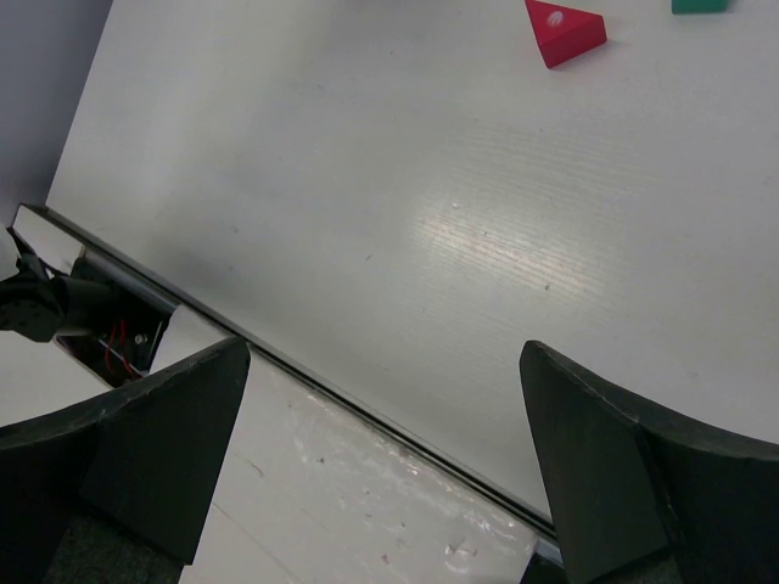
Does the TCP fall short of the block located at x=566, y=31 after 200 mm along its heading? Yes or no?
Yes.
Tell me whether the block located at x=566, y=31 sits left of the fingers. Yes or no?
No.
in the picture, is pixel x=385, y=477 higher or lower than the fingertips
Lower.
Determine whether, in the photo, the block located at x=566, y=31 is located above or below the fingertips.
Above.
